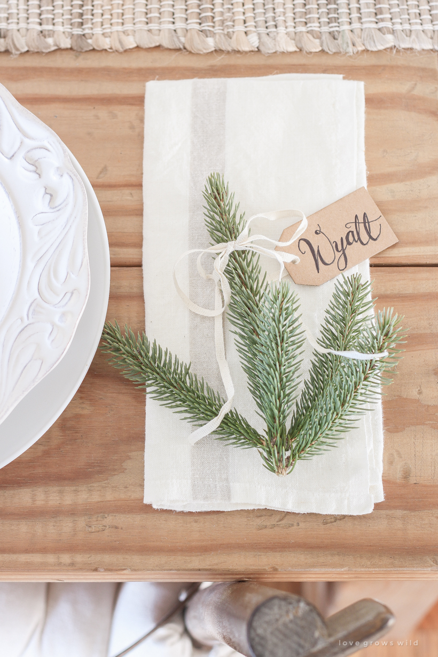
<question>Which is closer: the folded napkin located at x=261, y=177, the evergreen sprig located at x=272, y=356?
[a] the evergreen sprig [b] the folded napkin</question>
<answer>[a] the evergreen sprig</answer>
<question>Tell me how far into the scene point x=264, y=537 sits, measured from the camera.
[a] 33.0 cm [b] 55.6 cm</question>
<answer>[a] 33.0 cm</answer>
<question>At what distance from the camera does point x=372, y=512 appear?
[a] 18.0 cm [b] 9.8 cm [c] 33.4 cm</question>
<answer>[c] 33.4 cm</answer>
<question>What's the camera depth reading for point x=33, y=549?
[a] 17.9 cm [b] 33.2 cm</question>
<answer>[b] 33.2 cm</answer>
